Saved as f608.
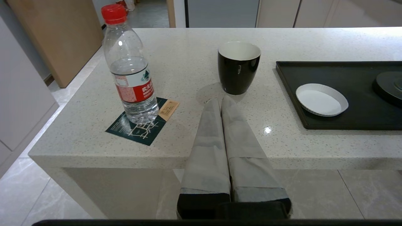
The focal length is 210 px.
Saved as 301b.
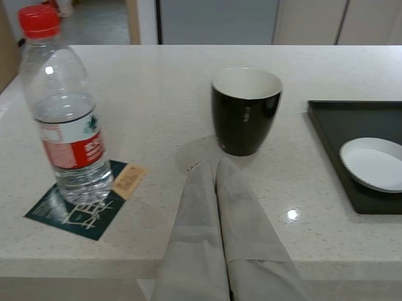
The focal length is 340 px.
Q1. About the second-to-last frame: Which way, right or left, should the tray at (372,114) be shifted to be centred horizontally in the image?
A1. Left.

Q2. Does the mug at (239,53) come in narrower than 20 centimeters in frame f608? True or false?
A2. True.

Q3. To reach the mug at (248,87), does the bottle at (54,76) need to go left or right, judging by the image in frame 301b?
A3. Right.

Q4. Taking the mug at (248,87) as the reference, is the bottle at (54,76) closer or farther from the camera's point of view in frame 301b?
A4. Closer.

